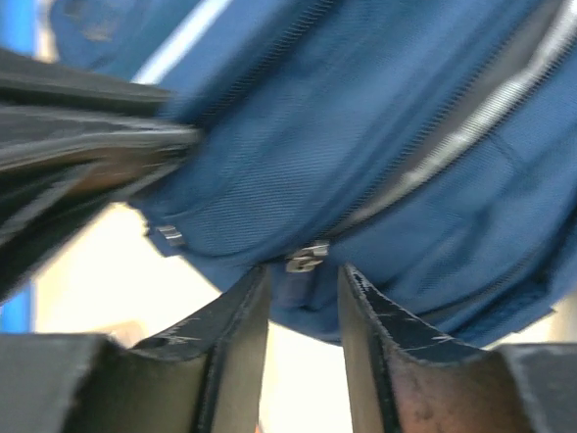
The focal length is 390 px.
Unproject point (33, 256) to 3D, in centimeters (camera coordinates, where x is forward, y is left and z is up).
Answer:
(10.3, 6.7, -1.0)

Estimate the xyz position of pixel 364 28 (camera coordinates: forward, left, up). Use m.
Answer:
(0.117, -0.023, 0.057)

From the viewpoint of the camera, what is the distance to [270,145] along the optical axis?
0.13 meters

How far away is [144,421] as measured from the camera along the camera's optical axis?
0.155 feet

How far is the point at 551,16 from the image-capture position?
0.367 ft

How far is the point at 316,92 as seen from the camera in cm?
12.3

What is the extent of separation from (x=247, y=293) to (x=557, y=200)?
117 mm

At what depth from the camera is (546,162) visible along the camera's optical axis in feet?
0.43

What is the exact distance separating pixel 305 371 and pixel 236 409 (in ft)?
0.72

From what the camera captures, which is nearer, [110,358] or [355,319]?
[110,358]

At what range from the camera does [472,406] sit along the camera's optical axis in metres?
0.04

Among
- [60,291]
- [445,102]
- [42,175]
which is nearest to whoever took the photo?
[42,175]

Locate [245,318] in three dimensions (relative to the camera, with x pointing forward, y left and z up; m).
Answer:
(0.097, 0.011, -0.026)

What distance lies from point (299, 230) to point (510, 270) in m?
0.09

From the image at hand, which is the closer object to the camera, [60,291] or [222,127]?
[222,127]

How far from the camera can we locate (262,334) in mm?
131

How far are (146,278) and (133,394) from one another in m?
0.35

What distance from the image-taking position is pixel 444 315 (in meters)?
0.15

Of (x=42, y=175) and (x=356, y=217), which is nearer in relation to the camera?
(x=42, y=175)

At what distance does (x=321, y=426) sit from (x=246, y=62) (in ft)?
0.87

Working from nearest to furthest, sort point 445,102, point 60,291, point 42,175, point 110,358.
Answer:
1. point 110,358
2. point 42,175
3. point 445,102
4. point 60,291

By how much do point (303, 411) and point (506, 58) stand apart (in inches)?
10.60

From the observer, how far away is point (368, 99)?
116mm
